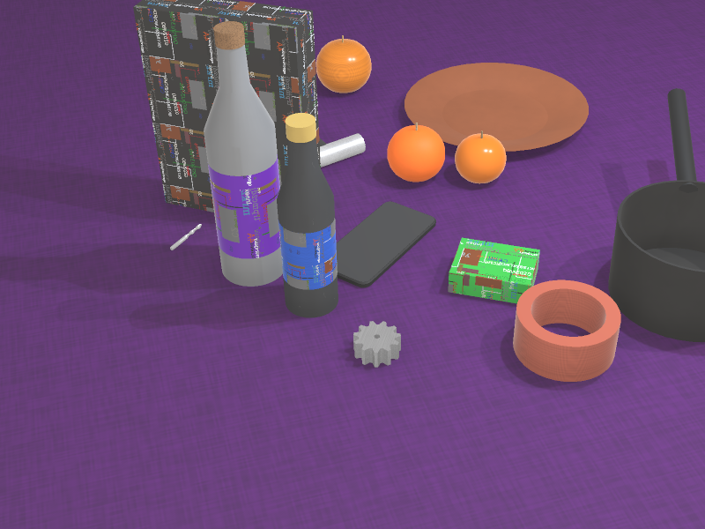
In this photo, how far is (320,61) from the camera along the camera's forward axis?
1478 millimetres

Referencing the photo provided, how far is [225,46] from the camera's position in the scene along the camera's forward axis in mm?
991

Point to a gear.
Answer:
(376, 344)

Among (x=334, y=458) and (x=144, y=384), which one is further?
(x=144, y=384)

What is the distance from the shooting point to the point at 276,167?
1084 mm

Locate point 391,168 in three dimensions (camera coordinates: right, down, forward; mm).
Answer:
(51, -125, 1302)

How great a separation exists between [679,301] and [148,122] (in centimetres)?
80.4

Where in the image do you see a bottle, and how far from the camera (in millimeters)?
(242, 168), 1052 millimeters

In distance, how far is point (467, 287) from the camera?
1.119m

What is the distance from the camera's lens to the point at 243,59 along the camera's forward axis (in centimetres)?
100.8

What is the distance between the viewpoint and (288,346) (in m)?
1.067

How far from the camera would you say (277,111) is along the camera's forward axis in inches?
44.93

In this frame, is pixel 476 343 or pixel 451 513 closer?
pixel 451 513

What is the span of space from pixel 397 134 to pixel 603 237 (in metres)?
0.292

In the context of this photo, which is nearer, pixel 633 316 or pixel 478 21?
pixel 633 316

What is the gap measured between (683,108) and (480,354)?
0.425 meters

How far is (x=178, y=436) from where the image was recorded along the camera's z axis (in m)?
0.967

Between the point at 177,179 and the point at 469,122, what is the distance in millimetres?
434

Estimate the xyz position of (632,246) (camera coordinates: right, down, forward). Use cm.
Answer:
(29.1, -1.9, 103.9)
